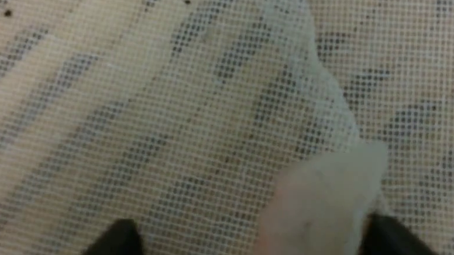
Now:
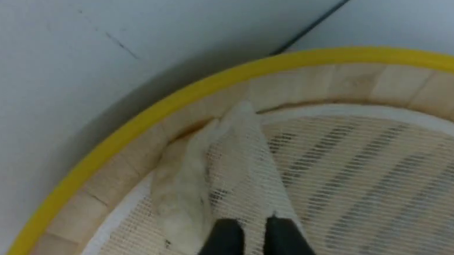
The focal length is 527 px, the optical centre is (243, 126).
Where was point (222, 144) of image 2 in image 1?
out of view
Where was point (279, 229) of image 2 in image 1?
on the gripper
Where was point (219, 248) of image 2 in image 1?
on the gripper
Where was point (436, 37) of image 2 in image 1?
out of view
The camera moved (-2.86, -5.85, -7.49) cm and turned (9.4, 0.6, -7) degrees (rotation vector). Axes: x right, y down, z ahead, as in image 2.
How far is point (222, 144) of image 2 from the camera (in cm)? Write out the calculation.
Match in image 1: out of view, so can't triangulate
Estimated depth ≈ 22.0 cm
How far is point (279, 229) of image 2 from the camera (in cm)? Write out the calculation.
Match in image 1: it moves with the camera, so can't triangulate
Estimated depth ≈ 10.7 cm
